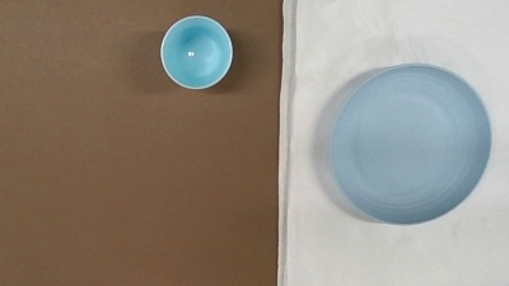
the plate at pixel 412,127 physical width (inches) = 7.9
